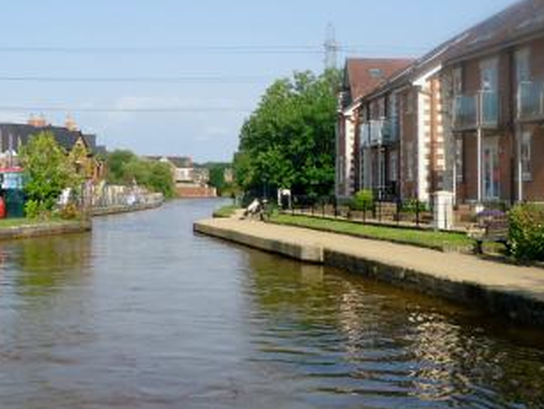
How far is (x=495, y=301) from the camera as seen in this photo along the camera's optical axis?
49.8ft

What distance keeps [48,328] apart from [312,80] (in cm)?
4773

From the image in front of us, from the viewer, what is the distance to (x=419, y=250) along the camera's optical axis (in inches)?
932

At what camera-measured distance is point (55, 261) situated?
28.7 meters

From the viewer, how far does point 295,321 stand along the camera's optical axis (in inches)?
606

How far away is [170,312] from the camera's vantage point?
16482 millimetres

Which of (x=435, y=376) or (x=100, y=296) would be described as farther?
(x=100, y=296)

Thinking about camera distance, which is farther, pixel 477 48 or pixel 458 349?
pixel 477 48

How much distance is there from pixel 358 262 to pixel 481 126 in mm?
9340

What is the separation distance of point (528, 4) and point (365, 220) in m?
9.73

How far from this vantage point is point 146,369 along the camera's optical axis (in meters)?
11.2

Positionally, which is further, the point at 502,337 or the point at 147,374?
the point at 502,337

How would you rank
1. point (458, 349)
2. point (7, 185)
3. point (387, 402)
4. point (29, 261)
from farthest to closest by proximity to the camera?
point (7, 185), point (29, 261), point (458, 349), point (387, 402)

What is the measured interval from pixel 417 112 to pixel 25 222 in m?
22.0

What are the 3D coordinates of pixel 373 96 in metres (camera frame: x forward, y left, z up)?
(45.54, -4.94, 5.29)

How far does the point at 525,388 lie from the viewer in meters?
10.2

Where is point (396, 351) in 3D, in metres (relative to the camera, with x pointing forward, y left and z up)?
(12.49, -1.65, -1.96)

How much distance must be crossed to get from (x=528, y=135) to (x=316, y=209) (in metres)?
23.3

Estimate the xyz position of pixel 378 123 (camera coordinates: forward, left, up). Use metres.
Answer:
(42.67, -4.86, 3.74)

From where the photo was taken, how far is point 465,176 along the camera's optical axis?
1290 inches

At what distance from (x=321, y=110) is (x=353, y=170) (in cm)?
849

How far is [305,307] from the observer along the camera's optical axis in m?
17.2

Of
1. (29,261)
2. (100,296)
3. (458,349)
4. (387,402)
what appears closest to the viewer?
(387,402)
